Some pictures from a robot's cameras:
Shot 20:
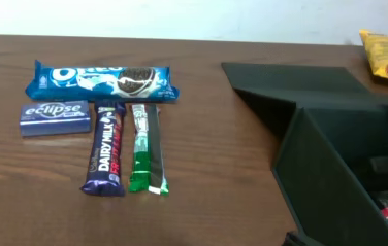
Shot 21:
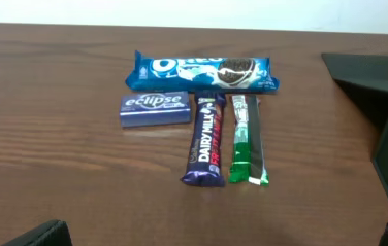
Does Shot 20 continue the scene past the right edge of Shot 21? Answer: yes
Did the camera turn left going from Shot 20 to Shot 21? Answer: yes
